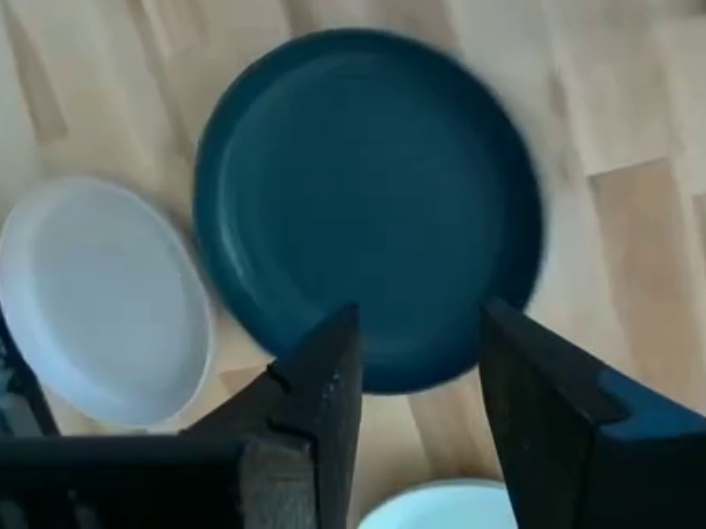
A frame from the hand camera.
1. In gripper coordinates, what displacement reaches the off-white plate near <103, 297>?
20.8 cm left / 12.9 cm down / 25.7 cm forward
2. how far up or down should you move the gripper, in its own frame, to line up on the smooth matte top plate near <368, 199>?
3.5 cm down
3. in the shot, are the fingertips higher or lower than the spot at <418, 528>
higher
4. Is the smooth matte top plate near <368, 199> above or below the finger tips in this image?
above
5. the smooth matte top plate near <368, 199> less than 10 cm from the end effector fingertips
no
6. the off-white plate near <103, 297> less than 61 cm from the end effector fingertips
yes
